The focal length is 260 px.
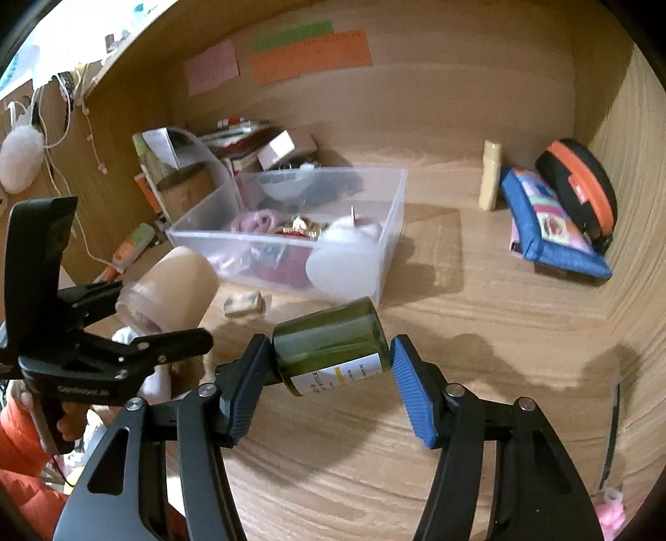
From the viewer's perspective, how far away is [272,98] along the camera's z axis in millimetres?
361

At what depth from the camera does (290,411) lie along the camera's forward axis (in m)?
0.170

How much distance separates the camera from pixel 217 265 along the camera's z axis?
27.5 cm

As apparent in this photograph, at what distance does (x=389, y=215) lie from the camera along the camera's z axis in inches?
8.04

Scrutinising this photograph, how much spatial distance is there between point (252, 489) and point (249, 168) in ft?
1.367

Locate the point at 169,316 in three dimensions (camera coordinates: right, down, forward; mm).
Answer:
(-103, 26, 140)

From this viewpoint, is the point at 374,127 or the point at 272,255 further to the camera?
the point at 374,127

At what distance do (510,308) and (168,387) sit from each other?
1.048 ft

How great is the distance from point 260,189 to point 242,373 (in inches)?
13.55

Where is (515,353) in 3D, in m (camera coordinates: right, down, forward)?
(0.154, 0.063, 0.165)

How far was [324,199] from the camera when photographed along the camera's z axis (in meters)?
0.345

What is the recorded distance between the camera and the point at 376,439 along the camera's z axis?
0.145 metres

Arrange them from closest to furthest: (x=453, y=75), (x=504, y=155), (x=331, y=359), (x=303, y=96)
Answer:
(x=331, y=359) < (x=453, y=75) < (x=504, y=155) < (x=303, y=96)

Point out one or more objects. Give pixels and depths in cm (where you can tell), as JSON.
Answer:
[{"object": "blue pouch", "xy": [549, 225]}, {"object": "cream bottle", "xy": [490, 175], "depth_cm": 27.7}, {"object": "dark green bottle", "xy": [333, 346], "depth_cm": 11.0}, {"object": "jar", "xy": [170, 287], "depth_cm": 14.9}, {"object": "orange-black case", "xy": [582, 187]}, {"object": "small packet", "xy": [244, 303], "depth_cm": 24.9}]

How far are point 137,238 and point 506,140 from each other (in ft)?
2.167

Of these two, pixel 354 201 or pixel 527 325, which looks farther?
pixel 354 201

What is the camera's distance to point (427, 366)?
0.288ft

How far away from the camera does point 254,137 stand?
14.17 inches
